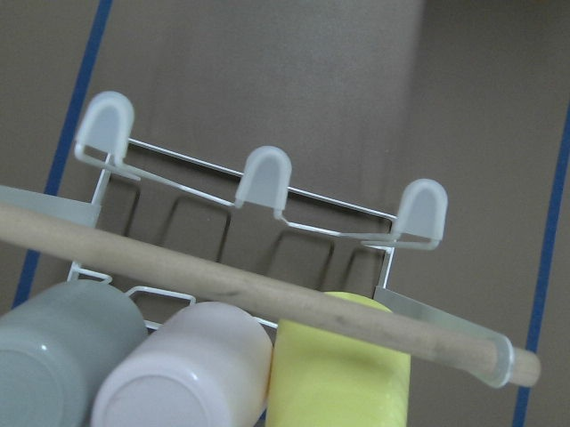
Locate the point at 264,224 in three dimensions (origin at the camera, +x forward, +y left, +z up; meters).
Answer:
(0.325, 0.017, -0.010)

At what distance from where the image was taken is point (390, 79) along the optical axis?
13.50 inches

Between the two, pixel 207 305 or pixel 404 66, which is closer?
pixel 207 305

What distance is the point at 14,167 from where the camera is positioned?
0.314 m

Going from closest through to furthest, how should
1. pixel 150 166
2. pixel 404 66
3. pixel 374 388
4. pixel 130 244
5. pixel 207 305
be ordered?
pixel 130 244, pixel 374 388, pixel 207 305, pixel 150 166, pixel 404 66

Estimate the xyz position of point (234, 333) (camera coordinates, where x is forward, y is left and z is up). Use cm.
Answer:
(20.5, 2.6, -6.0)

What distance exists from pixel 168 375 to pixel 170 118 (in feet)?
0.724

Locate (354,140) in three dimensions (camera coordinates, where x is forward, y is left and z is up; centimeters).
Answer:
(33.7, -5.6, 5.8)

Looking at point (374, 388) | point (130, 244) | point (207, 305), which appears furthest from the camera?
point (207, 305)

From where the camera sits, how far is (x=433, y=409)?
1.069ft

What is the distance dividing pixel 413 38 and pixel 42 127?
0.308 metres

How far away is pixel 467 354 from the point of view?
15.4 centimetres

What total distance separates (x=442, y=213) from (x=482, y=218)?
191 mm

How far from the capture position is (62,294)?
20.6cm

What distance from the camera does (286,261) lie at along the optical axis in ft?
1.064

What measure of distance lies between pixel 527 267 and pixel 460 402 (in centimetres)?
12.3

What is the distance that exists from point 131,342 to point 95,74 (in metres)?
0.221

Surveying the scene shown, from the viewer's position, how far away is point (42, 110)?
319mm

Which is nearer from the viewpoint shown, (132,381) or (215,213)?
(132,381)

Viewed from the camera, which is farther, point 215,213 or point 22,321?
point 215,213

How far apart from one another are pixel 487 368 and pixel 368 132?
223mm

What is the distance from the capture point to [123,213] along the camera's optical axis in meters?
0.317

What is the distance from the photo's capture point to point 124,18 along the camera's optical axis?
0.329 meters
